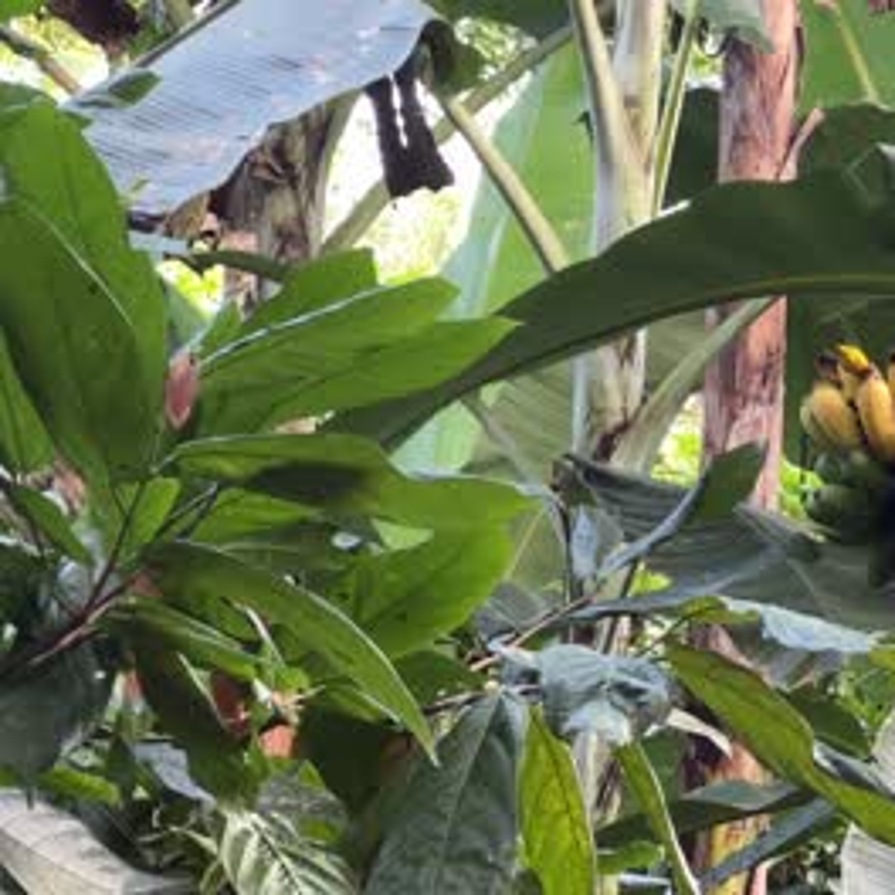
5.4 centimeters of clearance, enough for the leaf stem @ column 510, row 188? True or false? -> True.
